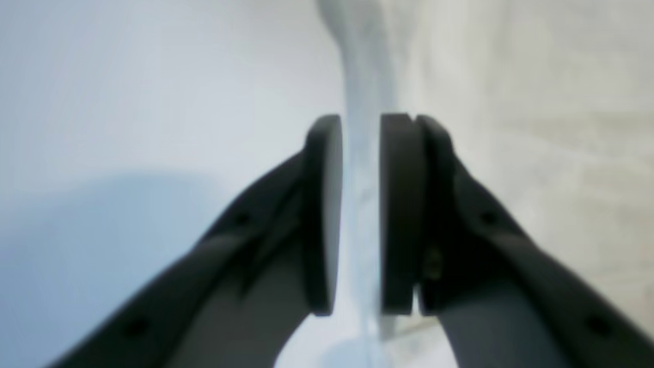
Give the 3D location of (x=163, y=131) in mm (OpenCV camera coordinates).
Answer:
(-60, -20, 181)

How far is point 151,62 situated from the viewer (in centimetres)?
18.3

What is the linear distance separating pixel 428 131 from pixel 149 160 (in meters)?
0.117

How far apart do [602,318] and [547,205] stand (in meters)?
0.121

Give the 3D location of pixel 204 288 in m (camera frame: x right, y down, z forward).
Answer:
(-0.017, 0.015, 0.070)

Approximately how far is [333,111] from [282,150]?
0.024m

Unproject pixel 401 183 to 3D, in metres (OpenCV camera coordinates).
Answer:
(0.015, 0.000, 0.094)

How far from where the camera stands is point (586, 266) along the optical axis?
0.169m

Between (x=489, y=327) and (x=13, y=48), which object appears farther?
(x=13, y=48)

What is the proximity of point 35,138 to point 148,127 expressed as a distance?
0.041 m

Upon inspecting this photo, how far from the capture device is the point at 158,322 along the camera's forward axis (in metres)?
0.064

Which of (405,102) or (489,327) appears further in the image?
(405,102)

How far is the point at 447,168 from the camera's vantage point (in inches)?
3.71

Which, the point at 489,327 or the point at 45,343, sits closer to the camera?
the point at 489,327

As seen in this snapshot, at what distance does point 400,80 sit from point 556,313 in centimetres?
12.7

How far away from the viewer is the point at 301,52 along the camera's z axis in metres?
0.181

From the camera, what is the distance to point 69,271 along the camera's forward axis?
178mm

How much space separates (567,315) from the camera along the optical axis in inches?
2.38

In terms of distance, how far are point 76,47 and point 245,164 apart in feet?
0.257

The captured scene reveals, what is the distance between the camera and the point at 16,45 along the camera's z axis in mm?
186

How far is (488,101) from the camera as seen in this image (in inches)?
6.89
